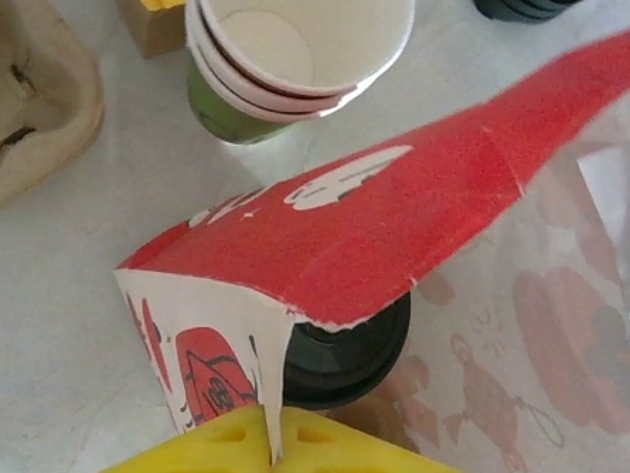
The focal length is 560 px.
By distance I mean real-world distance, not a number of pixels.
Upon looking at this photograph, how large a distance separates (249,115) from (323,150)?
0.123m

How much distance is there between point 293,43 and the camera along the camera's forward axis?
29.5 centimetres

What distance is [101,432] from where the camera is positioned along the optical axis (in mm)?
306

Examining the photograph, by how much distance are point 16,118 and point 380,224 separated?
0.894ft

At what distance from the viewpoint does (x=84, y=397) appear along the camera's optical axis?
0.304 m

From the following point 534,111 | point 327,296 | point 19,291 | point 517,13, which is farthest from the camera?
point 517,13

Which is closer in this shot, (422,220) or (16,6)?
(422,220)

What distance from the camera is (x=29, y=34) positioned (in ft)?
0.833

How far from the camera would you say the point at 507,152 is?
0.087 m

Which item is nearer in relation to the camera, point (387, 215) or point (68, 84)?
point (387, 215)

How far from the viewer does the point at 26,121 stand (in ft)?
0.937

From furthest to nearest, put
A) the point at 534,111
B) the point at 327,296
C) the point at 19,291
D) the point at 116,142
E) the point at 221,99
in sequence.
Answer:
the point at 116,142
the point at 19,291
the point at 221,99
the point at 534,111
the point at 327,296

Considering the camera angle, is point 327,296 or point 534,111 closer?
point 327,296

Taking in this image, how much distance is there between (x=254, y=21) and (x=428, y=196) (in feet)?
0.776

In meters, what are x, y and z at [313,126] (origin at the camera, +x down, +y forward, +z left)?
(-0.071, 0.361, 0.001)

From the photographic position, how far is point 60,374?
0.986 ft

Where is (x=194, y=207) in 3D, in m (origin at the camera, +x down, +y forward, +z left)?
(-0.018, 0.332, 0.073)

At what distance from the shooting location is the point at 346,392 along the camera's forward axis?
9.04 inches

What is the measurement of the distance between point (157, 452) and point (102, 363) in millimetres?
261

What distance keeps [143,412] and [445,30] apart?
32.4 cm

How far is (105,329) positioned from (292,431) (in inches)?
10.20

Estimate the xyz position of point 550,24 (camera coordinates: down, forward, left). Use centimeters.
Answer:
(-16.0, 43.0, -17.7)

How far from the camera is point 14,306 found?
0.295 metres
